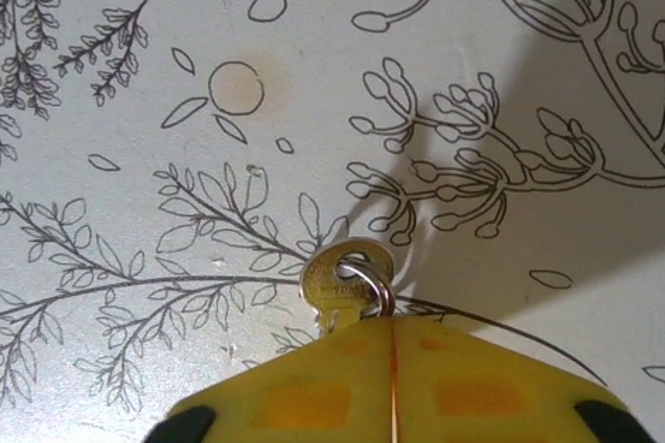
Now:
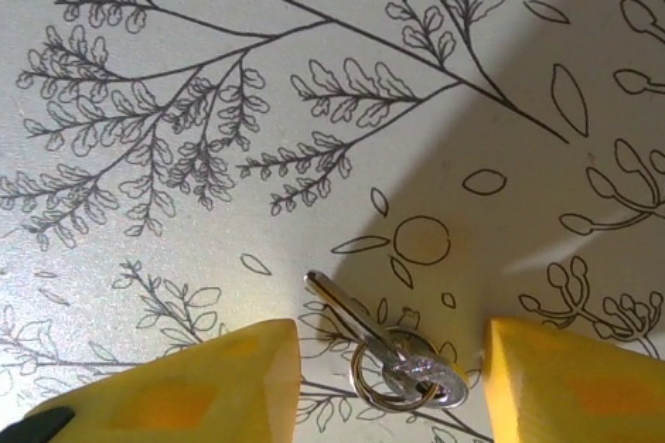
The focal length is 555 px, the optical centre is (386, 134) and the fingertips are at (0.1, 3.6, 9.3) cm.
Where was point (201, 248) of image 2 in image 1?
[53, 161]
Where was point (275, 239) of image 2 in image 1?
[110, 131]
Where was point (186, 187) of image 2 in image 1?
[20, 103]
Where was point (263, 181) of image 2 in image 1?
[80, 75]
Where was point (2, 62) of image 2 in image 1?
out of view
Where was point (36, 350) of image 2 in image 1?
out of view
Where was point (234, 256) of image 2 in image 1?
[82, 160]
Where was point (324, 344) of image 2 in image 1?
[192, 230]
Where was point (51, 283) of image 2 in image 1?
out of view
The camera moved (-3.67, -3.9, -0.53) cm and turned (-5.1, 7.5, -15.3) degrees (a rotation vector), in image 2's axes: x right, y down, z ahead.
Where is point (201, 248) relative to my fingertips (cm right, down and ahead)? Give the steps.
Same point in image 1: (53, 161)
Lens distortion: small
Without the rotation = (53, 161) rotated by (5.1, -7.5, 15.3) degrees = (-45, 4)
Disparity in x = -45 - 201 = -246 px
Pixels from centre = -45 - 386 = -431 px
Depth = (focal length × move right - pixels from centre × move ahead) / disparity = (555 × (-3.67) - (-431) × (-0.53)) / (-246) = (-2036.85 - 228.43) / (-246) = -2265.28 / (-246) = 9.2 cm
Right of the camera = (x - centre x) × depth / focal length = (201 - 386) × 9.2 / 555 = -3.1 cm
Down from the camera = (y - centre y) × depth / focal length = (248 - 134) × 9.2 / 555 = 1.9 cm
From the fingertips = (right, down, depth) - fingertips = (-3.1, 1.9, 9.2) - (0.1, 3.6, 9.3) = (-3.2, -1.7, -0.1) cm
Would closing now pinch that exact spot? maybe
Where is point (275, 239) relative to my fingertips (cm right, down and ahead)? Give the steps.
Same point in image 1: (110, 131)
Lens distortion: small
Without the rotation = (110, 131) rotated by (5.1, -7.5, 15.3) degrees = (28, -10)
Disparity in y = -10 - 239 = -249 px
Pixels from centre = -10 - 134 = -144 px
Depth = (focal length × move down - pixels from centre × move ahead) / disparity = (555 × (-3.9) - (-144) × (-0.53)) / (-249) = (-2164.5 - 76.32) / (-249) = -2240.82 / (-249) = 9.0 cm
Right of the camera = (x - centre x) × depth / focal length = (275 - 386) × 9.0 / 555 = -1.8 cm
Down from the camera = (y - centre y) × depth / focal length = (239 - 134) × 9.0 / 555 = 1.7 cm
From the fingertips = (right, down, depth) - fingertips = (-1.8, 1.7, 9.0) - (0.1, 3.6, 9.3) = (-1.9, -1.9, -0.3) cm
Would closing now pinch that exact spot? no
